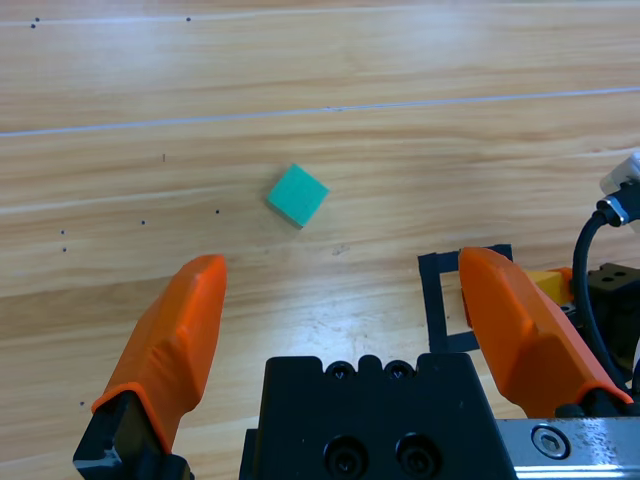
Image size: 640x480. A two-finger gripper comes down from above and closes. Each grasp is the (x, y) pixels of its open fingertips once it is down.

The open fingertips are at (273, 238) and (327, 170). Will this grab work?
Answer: Yes

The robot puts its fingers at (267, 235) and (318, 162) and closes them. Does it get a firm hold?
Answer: Yes

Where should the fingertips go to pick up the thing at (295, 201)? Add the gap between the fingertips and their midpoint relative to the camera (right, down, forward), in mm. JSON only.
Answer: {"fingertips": [[268, 180], [322, 220]], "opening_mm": 63, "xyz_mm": [-22, -40, 369]}

